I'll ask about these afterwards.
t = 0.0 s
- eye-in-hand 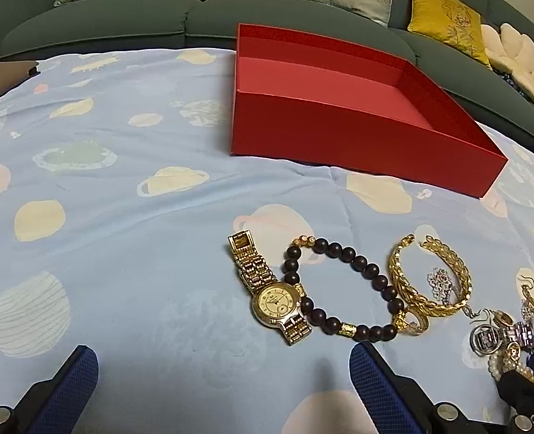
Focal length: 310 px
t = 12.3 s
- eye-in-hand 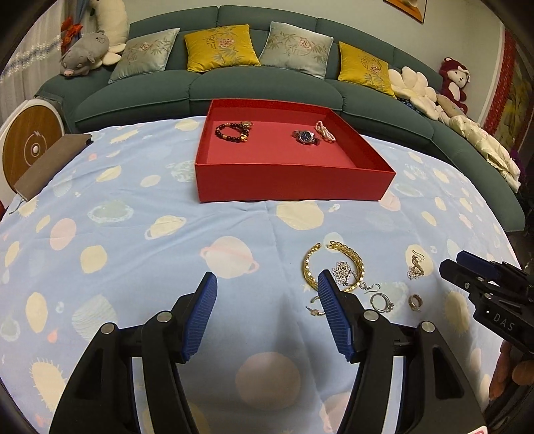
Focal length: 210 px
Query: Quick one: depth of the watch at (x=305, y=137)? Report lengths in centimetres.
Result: 33.3 centimeters
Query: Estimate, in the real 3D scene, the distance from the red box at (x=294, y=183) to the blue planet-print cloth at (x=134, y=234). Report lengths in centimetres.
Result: 17.8 centimeters
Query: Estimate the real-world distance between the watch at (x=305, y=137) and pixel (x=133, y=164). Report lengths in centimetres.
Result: 28.6 centimeters
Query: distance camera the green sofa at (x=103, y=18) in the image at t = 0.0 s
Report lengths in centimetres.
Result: 73.6 centimeters
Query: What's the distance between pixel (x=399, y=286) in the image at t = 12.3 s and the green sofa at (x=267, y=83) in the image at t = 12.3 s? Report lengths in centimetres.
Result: 90.9 centimeters
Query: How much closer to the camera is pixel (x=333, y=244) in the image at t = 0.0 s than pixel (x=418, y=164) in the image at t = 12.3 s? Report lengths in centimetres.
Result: 21.5 centimeters
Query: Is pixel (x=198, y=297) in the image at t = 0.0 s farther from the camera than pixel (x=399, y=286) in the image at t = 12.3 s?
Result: Nope
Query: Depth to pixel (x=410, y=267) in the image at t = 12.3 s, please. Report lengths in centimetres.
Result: 19.4 centimeters
